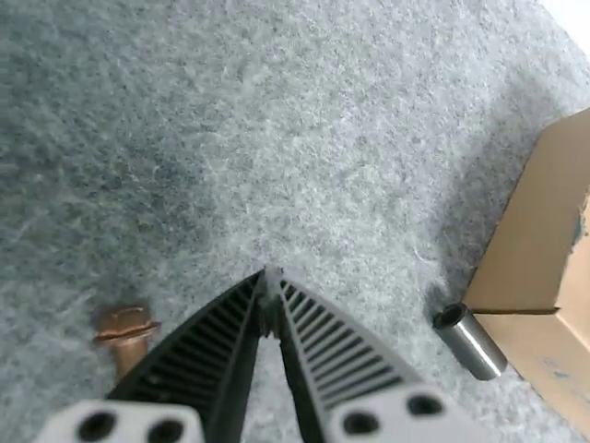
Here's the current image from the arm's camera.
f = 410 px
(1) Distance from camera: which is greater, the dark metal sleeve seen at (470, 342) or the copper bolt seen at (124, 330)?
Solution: Out of the dark metal sleeve seen at (470, 342) and the copper bolt seen at (124, 330), the one further from the camera is the dark metal sleeve.
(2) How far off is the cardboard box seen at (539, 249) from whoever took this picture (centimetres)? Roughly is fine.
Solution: In this image, the depth of the cardboard box seen at (539, 249) is roughly 19 centimetres.
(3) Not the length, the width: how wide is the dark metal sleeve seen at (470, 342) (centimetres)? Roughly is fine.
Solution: The breadth of the dark metal sleeve seen at (470, 342) is about 2 centimetres.
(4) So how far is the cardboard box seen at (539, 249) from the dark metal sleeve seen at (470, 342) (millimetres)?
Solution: The distance from the cardboard box seen at (539, 249) to the dark metal sleeve seen at (470, 342) is 54 millimetres.
